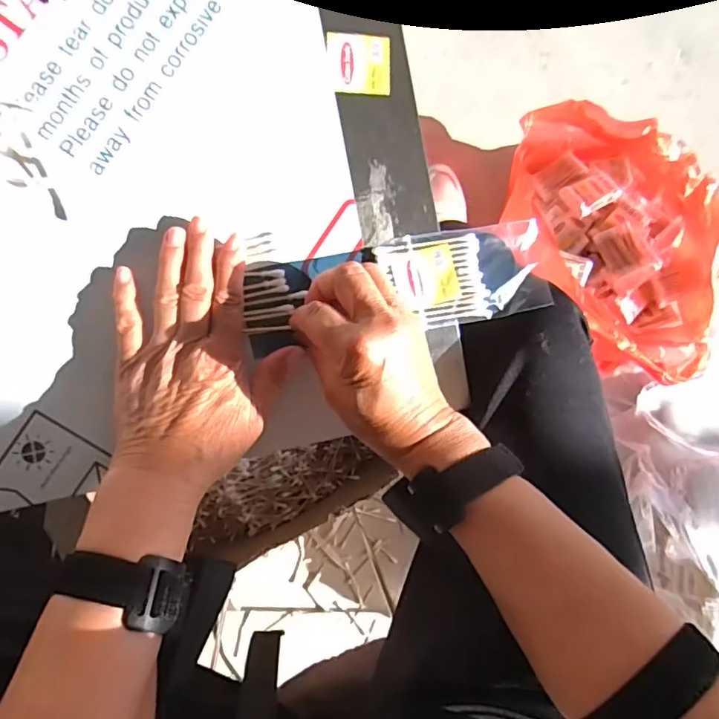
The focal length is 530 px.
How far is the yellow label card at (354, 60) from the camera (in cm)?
37.0
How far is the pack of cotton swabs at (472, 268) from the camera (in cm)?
37.6
